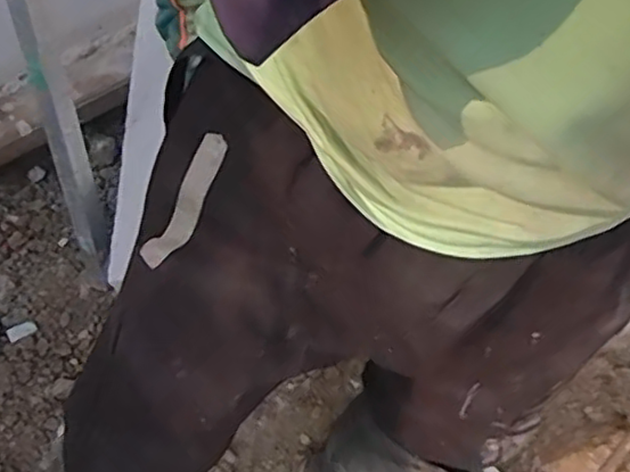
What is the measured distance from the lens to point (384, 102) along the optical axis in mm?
365

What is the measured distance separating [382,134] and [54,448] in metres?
0.85

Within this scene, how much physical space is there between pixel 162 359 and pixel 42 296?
70.5cm

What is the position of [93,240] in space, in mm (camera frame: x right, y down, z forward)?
(-353, 7, 1095)

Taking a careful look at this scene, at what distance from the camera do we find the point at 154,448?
1.789 ft

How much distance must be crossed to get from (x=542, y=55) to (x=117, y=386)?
1.293ft

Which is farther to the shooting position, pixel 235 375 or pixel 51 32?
pixel 51 32

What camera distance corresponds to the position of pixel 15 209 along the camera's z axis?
127.2cm

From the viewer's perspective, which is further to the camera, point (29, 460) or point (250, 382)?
point (29, 460)

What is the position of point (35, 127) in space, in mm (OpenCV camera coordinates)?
(-489, -190, 1197)

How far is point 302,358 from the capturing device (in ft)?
1.83

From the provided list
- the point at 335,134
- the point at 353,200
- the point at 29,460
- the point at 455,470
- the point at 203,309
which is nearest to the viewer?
the point at 335,134

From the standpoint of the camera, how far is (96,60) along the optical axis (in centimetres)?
133.7

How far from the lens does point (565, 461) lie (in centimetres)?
121.7

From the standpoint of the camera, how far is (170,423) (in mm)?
535

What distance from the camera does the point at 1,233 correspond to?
121.9 cm

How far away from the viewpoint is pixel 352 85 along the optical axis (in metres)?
0.37

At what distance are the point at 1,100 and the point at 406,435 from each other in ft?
3.10

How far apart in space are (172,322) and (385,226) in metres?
0.17

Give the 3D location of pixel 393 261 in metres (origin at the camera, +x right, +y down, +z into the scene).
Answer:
(0.052, 0.017, 0.473)

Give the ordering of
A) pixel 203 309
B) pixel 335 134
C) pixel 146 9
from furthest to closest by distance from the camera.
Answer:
pixel 146 9, pixel 203 309, pixel 335 134

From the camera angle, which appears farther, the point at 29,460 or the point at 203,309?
the point at 29,460

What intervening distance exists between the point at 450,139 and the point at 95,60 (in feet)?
3.73
